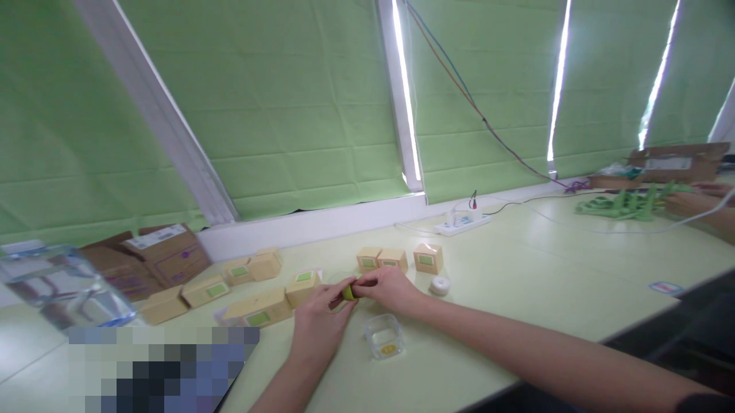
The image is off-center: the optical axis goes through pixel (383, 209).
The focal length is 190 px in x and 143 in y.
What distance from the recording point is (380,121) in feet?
2.479

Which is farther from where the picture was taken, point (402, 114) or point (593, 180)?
point (593, 180)

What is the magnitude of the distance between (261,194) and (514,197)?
110.0 centimetres

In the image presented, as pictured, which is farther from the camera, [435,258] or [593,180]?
[593,180]

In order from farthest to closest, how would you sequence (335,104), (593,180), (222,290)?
1. (593,180)
2. (335,104)
3. (222,290)

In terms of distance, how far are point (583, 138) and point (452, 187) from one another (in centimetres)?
78.6

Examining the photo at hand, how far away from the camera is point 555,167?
1.001 metres

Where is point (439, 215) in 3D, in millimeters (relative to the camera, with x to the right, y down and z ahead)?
(245, 37, 821)

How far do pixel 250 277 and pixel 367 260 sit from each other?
32.7 cm

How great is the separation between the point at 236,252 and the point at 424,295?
0.735 meters

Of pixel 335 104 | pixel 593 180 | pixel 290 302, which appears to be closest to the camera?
pixel 290 302

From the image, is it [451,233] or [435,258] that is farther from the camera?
[451,233]

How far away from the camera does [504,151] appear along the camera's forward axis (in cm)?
84.6

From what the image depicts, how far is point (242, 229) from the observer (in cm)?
71.2

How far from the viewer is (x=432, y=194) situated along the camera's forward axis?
79.1 centimetres

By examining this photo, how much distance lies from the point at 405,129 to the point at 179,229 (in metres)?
0.916

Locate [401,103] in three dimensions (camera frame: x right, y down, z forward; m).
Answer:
(0.073, -0.547, 0.733)

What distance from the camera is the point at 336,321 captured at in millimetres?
262

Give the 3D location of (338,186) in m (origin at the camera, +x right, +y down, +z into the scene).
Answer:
(-0.192, -0.128, 0.809)

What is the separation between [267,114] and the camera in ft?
2.165

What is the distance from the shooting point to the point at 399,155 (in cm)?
82.0

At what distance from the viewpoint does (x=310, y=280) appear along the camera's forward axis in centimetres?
38.6

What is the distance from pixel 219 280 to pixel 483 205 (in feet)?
2.692
